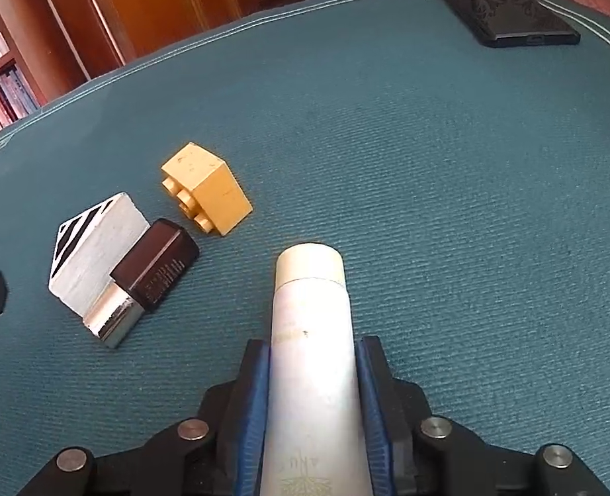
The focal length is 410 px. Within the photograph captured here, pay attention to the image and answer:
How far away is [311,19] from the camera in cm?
35.5

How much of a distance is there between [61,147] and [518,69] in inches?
15.30

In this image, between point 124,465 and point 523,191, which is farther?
point 523,191

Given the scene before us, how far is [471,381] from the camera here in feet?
0.365

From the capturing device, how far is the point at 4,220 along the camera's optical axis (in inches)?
11.09

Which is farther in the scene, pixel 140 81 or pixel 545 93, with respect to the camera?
pixel 140 81

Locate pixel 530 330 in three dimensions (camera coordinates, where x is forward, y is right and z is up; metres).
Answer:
(0.114, 0.072, -0.027)

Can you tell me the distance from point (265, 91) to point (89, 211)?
0.498ft

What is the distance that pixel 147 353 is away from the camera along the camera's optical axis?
153 millimetres

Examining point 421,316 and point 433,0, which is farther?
point 433,0

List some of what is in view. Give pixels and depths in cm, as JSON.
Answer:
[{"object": "dark lipstick", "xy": [147, 283], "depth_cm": 15.8}, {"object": "counter", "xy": [546, 269], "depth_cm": 12.6}, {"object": "striped wedge", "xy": [93, 256], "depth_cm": 17.1}, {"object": "yellow brick", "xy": [206, 189], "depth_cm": 16.5}, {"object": "white tube", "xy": [308, 401], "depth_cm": 9.7}]

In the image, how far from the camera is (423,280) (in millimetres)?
140

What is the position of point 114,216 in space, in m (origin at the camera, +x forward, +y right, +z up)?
(0.177, -0.090, 0.015)

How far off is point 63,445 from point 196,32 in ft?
1.919

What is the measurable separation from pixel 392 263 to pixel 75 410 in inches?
5.68

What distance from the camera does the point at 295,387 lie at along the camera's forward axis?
10.1cm

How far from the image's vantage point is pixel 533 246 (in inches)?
5.25

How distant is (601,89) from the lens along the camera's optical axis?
0.179m
